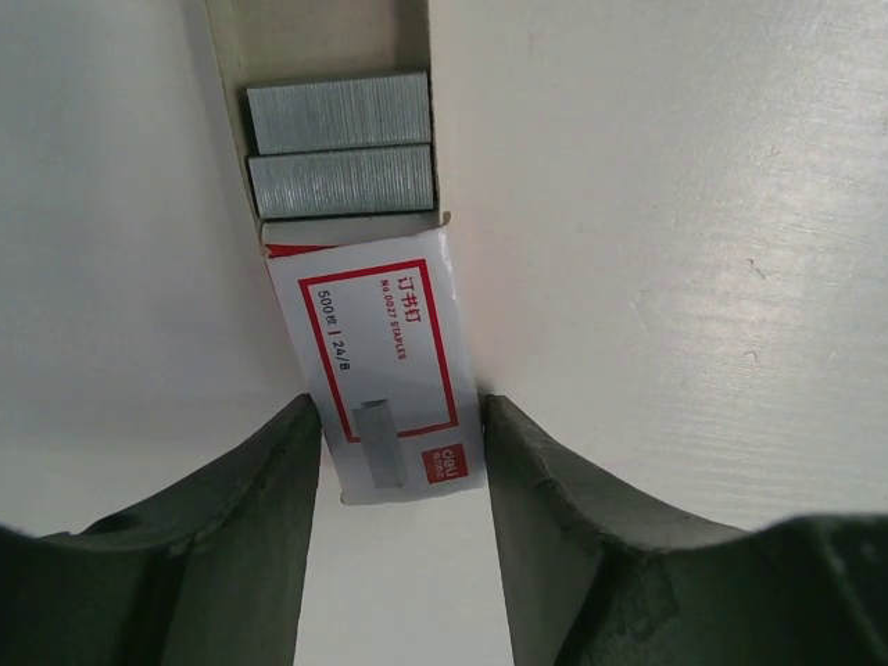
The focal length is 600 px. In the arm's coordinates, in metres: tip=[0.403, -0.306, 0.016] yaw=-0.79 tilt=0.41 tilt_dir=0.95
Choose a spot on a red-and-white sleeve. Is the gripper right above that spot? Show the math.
Red-and-white sleeve: at (386, 348)
Spot straight below the gripper: (401, 407)
Error right in the picture ≈ -0.002 m
Error up in the picture ≈ 0.024 m
Picture right, in the arm's axes = (cos(yaw), sin(yaw)) = (cos(-0.79), sin(-0.79)) = (0.704, -0.710)
Picture up, in the arm's axes = (-sin(yaw), cos(yaw)) = (0.710, 0.704)
Move = error right × picture right + error up × picture up = -0.002 × (0.704, -0.710) + 0.024 × (0.710, 0.704) = (0.016, 0.018) m
Target = tip + move = (0.403, -0.306) + (0.016, 0.018) = (0.419, -0.288) m
Distance to move = √(0.016² + 0.018²) = 0.024 m
Lined up (within 0.02 m)? 0.024 ≥ 0.02, so no
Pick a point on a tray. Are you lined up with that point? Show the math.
Tray: at (318, 33)
Spot straight below the gripper: (401, 407)
Error right in the picture ≈ -0.013 m
Error up in the picture ≈ 0.083 m
Picture right, in the arm's axes = (cos(yaw), sin(yaw)) = (cos(-0.79), sin(-0.79)) = (0.704, -0.710)
Picture up, in the arm's axes = (-sin(yaw), cos(yaw)) = (0.710, 0.704)
Move = error right × picture right + error up × picture up = -0.013 × (0.704, -0.710) + 0.083 × (0.710, 0.704) = (0.050, 0.068) m
Target = tip + move = (0.403, -0.306) + (0.050, 0.068) = (0.453, -0.238) m
Distance to move = √(0.050² + 0.068²) = 0.084 m
Lined up (within 0.02 m)? 0.084 ≥ 0.02, so no
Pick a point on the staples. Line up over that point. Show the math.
Staples: at (342, 182)
Spot straight below the gripper: (401, 407)
Error right in the picture ≈ -0.010 m
Error up in the picture ≈ 0.058 m
Picture right, in the arm's axes = (cos(yaw), sin(yaw)) = (cos(-0.79), sin(-0.79)) = (0.704, -0.710)
Picture up, in the arm's axes = (-sin(yaw), cos(yaw)) = (0.710, 0.704)
Move = error right × picture right + error up × picture up = -0.010 × (0.704, -0.710) + 0.058 × (0.710, 0.704) = (0.034, 0.048) m
Target = tip + move = (0.403, -0.306) + (0.034, 0.048) = (0.437, -0.258) m
Distance to move = √(0.034² + 0.048²) = 0.059 m
Already lined up (within 0.02 m)? 0.059 ≥ 0.02, so no
